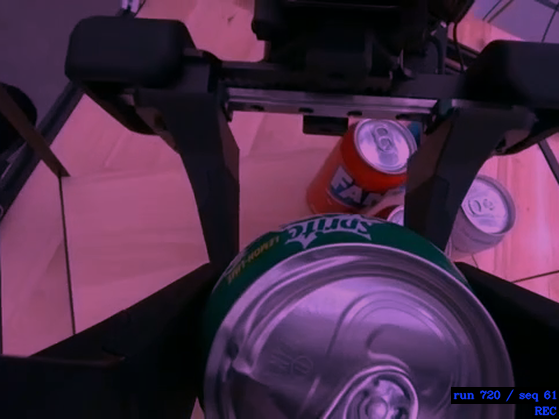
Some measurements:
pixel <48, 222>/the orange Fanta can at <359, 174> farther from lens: Pixel <48, 222>.
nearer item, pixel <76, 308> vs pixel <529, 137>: Pixel <529, 137>.
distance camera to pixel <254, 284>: 6.9 cm.
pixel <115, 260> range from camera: 34.0 cm.
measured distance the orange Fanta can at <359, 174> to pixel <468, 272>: 20.9 cm.
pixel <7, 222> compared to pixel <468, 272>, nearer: Pixel <468, 272>.
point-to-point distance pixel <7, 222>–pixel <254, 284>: 39.5 cm.
